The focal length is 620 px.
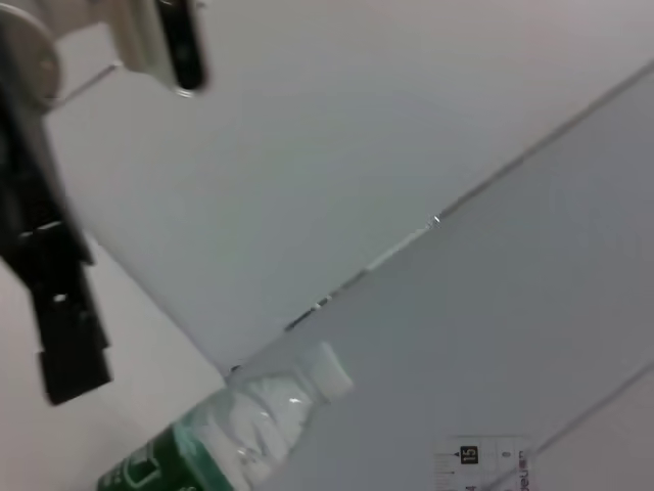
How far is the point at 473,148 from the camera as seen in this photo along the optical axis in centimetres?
83.7

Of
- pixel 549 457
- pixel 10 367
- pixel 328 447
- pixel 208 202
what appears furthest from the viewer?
pixel 208 202

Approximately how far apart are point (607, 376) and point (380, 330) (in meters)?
0.280

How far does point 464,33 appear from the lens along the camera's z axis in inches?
30.66

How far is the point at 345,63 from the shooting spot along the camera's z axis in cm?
75.8

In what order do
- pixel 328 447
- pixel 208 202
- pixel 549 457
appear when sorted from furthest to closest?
1. pixel 208 202
2. pixel 328 447
3. pixel 549 457

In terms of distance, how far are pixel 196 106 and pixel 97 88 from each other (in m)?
0.110

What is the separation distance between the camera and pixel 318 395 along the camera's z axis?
0.356 m

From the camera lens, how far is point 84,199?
743 mm

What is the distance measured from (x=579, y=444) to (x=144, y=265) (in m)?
0.539

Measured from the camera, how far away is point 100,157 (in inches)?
28.75

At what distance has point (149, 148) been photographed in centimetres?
74.0

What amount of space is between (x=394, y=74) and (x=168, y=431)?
0.554 meters

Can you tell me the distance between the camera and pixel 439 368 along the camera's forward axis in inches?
25.66

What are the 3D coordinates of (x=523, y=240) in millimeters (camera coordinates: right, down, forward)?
(225, -8, 735)

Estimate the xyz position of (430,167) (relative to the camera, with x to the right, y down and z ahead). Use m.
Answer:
(0.130, -0.108, 0.832)

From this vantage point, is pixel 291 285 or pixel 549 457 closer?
pixel 549 457

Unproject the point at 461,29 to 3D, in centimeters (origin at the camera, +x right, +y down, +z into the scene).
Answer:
(15.9, -27.1, 77.6)

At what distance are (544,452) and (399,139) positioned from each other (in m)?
0.435

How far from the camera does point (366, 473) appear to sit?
59.9 cm

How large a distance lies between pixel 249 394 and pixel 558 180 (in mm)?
571

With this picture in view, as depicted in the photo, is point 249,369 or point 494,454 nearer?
point 494,454
